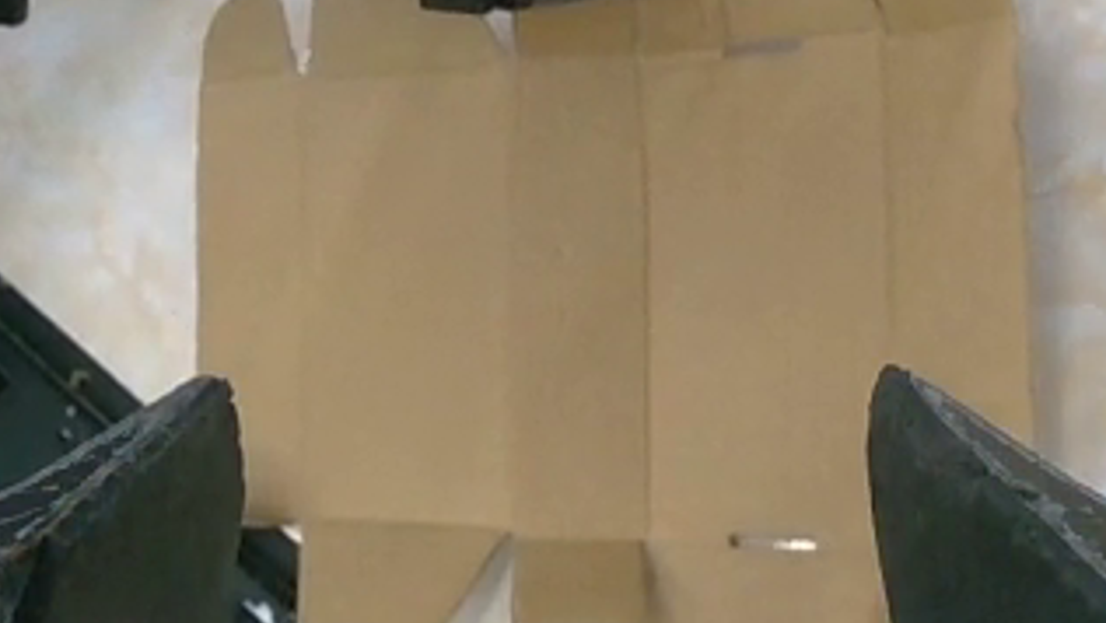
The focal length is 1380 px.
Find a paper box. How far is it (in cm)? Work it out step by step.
Position in the image: (572, 292)
Opposite edges: (199, 307), (1025, 276)
Span in the image = sqrt((1025 - 199)**2 + (307 - 276)**2) = 827 px
Real span ~ 30.7 cm
Distance from the camera = focal length * real span / span in the image = 1380 * 30.7 / 827 = 51.2 cm
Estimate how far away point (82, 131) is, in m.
0.619
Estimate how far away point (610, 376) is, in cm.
48.5
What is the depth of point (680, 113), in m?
0.487
